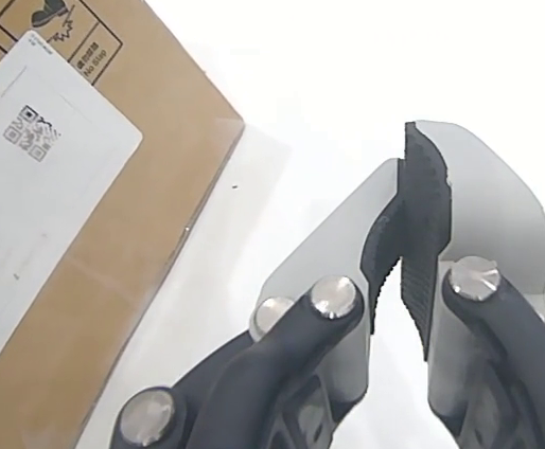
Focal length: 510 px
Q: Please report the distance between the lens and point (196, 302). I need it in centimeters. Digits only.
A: 31.5
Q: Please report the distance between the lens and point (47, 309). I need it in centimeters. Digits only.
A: 27.3
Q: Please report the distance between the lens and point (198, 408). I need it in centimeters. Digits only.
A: 8.2
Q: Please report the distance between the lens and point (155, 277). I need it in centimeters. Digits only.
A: 32.5
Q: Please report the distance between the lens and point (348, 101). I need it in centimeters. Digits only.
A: 32.6
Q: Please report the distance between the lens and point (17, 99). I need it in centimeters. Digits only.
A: 23.5
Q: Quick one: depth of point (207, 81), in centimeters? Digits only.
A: 32.2
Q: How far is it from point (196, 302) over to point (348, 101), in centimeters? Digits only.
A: 15.1
